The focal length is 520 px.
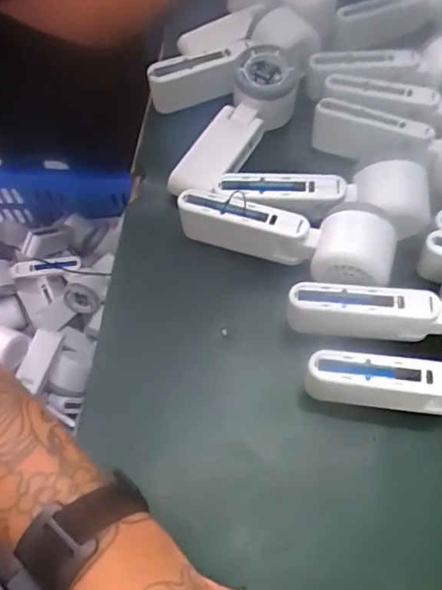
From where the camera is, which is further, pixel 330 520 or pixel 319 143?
pixel 319 143

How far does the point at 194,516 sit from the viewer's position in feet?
1.10

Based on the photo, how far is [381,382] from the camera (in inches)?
12.93

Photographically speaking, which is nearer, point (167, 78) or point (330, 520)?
point (330, 520)

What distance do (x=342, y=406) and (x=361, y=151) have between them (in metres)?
0.22

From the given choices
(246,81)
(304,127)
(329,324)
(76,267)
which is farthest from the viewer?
(76,267)

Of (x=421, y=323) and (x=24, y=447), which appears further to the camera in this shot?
(x=421, y=323)

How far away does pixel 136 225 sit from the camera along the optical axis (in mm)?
425

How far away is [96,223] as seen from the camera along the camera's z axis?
2.879ft

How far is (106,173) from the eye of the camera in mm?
786

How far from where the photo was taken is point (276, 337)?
14.97 inches

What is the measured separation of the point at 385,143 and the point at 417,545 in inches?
11.97

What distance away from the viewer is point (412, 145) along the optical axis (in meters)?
0.42

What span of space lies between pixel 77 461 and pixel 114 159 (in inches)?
21.57

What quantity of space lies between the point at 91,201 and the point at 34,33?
0.33 m

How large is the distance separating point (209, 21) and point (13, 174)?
1.564 ft

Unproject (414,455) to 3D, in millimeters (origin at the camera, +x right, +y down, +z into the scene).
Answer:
(128, 107, 341)

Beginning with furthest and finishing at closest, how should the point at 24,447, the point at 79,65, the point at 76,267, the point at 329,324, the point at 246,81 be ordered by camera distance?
the point at 76,267 > the point at 79,65 > the point at 246,81 > the point at 329,324 > the point at 24,447

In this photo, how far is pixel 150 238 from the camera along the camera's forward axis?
0.43 m

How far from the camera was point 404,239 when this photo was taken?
408mm

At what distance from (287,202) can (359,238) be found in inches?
2.69

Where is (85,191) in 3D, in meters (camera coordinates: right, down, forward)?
(-0.214, -0.164, 0.839)

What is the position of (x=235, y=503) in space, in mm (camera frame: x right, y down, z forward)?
(10, 135, 338)
